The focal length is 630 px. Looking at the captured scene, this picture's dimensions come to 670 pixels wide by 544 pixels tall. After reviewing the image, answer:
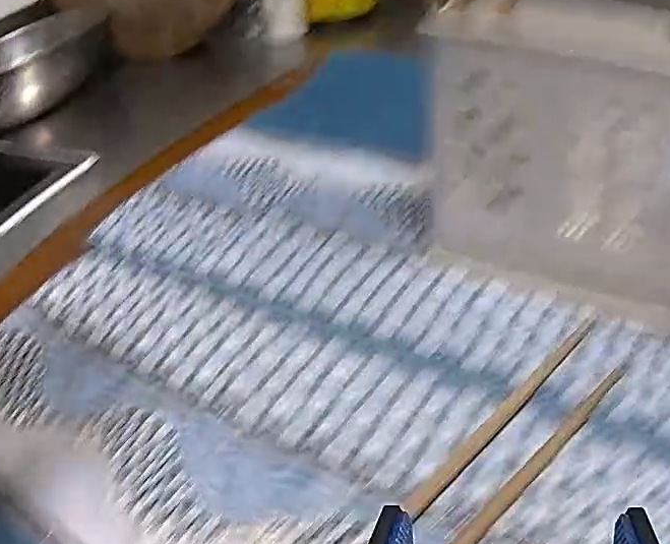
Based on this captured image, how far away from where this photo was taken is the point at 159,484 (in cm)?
26.4

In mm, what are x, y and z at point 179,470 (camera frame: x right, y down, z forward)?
(-74, 85, 268)

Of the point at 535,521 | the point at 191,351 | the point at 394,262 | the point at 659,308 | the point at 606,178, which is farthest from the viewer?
the point at 394,262

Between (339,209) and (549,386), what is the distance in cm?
19.4

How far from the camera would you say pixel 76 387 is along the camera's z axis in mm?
320

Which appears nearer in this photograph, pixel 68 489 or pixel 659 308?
pixel 68 489

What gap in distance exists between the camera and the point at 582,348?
0.945 ft

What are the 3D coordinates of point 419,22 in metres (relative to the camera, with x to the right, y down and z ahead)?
(0.101, -0.356, 0.841)

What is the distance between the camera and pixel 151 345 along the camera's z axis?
0.335 m

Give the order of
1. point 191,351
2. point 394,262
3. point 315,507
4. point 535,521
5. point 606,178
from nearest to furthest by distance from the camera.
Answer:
point 535,521, point 315,507, point 606,178, point 191,351, point 394,262

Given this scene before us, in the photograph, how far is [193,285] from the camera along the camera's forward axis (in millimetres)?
369

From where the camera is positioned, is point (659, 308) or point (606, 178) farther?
point (659, 308)

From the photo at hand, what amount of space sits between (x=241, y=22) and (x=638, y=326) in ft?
2.536

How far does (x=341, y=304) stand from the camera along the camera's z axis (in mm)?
336

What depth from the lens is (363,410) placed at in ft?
0.915

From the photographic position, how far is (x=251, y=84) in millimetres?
691

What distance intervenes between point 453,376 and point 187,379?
13.4cm

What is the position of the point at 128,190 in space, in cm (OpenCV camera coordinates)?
(-18.0, -7.3, 51.8)

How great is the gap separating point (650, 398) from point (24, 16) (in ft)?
3.406

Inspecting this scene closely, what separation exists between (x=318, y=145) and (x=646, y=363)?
30.6cm

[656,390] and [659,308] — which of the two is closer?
[656,390]

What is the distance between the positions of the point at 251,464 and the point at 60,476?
0.101 meters

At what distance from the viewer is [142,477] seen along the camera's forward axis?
26.8 centimetres
